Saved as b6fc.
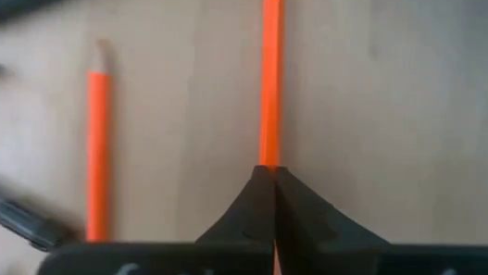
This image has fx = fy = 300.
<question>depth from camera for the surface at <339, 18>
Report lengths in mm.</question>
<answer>89 mm</answer>
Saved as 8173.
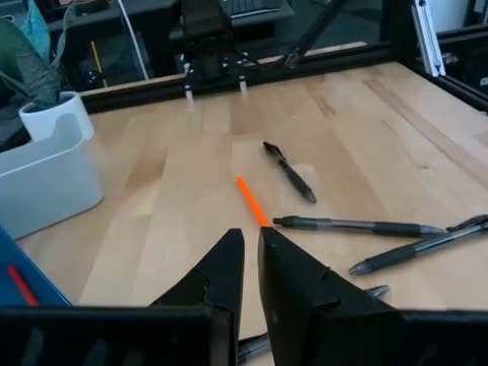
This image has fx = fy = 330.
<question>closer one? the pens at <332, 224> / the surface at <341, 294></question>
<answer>The surface at <341, 294></answer>
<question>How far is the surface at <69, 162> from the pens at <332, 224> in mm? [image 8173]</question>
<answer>274 mm</answer>
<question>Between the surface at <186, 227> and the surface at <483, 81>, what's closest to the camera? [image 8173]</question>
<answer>The surface at <186, 227></answer>
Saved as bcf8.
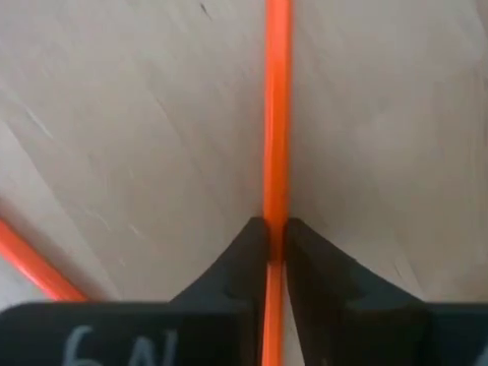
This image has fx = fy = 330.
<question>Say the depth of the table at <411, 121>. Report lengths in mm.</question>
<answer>97 mm</answer>
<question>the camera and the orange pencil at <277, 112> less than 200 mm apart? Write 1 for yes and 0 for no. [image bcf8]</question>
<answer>1</answer>
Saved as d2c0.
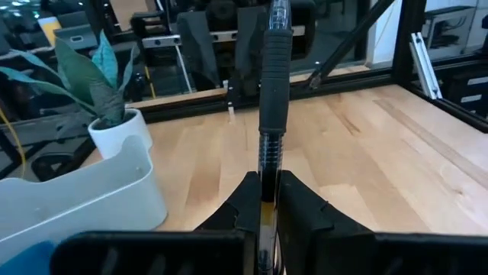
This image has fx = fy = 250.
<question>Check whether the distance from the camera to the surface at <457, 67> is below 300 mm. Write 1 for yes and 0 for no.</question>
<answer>0</answer>
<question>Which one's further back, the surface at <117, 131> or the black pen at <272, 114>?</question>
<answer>The surface at <117, 131></answer>
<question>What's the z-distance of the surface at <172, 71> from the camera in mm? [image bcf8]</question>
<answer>97 mm</answer>
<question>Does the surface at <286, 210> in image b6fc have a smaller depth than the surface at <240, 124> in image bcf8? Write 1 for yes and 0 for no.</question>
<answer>1</answer>
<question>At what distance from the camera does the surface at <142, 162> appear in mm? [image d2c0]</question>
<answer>389 mm</answer>
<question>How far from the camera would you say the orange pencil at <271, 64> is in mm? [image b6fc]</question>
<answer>93 mm</answer>
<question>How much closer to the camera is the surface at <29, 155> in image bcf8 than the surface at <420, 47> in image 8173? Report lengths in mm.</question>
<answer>487 mm</answer>
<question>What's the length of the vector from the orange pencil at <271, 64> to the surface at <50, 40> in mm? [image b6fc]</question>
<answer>77 mm</answer>
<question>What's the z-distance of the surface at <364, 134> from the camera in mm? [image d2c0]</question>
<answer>429 mm</answer>
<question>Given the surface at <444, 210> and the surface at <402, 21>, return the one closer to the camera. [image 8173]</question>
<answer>The surface at <444, 210></answer>
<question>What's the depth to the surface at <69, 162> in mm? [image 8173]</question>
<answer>338 mm</answer>
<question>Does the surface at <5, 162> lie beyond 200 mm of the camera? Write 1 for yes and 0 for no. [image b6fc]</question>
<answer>0</answer>
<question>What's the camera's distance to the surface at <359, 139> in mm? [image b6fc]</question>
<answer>91 mm</answer>
